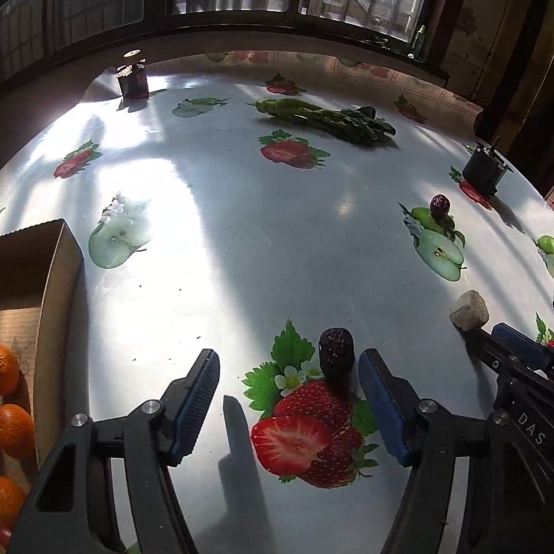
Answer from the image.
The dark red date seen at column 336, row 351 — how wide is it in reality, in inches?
~0.7 in
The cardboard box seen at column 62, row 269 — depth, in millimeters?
~121 mm
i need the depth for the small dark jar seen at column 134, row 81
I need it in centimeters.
~32.4 cm
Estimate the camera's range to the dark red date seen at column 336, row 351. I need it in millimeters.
~132 mm
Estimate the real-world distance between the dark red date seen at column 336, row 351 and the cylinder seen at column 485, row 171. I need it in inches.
~13.9 in
